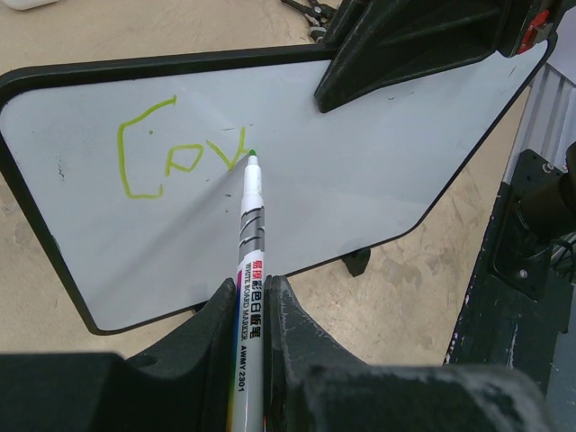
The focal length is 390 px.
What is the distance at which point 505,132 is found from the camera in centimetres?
53.1

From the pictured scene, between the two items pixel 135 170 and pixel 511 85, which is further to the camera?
pixel 511 85

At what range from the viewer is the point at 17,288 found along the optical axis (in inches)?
10.95

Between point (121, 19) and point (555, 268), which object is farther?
point (555, 268)

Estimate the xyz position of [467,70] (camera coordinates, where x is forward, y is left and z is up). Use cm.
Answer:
(21.3, -9.8, 8.0)

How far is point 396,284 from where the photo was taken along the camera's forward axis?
1.268 feet

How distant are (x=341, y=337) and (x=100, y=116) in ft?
0.925

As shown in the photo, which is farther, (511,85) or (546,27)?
(511,85)

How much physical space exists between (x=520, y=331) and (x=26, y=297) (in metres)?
0.461

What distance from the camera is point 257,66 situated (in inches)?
5.83

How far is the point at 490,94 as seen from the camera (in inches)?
9.60

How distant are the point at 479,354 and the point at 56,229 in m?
0.387

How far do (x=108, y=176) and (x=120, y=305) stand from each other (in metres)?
0.116

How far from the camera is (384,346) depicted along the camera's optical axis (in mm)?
359

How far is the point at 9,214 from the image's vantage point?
0.294 meters

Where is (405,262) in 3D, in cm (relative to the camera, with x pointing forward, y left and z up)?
(39.9, -12.0, -4.8)

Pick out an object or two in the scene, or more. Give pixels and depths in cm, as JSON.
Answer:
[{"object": "whiteboard", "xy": [342, 199], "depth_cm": 26.2}, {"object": "marker", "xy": [251, 226], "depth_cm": 14.8}]

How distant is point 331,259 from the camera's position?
335 millimetres
